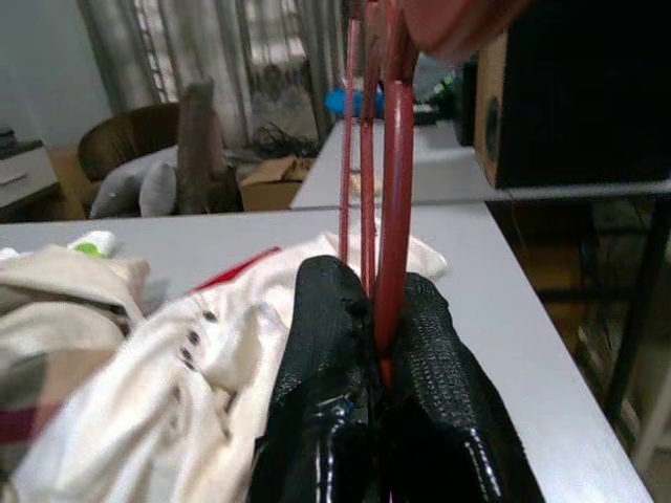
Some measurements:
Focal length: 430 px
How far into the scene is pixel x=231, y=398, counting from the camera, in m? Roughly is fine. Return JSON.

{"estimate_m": 0.28}

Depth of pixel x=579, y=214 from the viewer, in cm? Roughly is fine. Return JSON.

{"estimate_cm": 87}

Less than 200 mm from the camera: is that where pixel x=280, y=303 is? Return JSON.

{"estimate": false}

